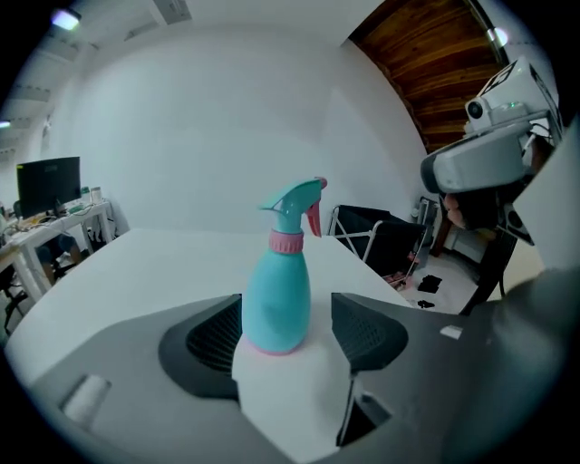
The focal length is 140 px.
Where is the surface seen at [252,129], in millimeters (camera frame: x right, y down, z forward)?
(-287, -767, 889)

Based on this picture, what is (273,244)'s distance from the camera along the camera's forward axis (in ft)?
0.37

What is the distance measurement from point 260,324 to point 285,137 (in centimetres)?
118.3

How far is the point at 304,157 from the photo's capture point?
1.05 m

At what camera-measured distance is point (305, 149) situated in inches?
40.60

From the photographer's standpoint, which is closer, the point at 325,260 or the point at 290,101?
the point at 325,260

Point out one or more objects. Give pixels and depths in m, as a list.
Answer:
- pink trigger (314, 219): 0.146 m
- pink threaded collar (287, 242): 0.111 m

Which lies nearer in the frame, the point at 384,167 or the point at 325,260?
the point at 325,260

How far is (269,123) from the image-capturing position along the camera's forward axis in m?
0.90

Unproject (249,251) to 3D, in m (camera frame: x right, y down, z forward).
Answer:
(-0.114, 0.063, 0.373)

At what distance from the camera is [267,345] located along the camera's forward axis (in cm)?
11.8

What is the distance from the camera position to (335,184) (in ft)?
3.90

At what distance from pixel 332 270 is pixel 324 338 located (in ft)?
0.60

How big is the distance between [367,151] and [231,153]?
1.25 metres

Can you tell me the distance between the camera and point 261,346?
0.401 feet

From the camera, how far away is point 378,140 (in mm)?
1129

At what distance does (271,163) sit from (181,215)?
0.88 m

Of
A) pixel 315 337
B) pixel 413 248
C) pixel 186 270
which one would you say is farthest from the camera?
pixel 413 248
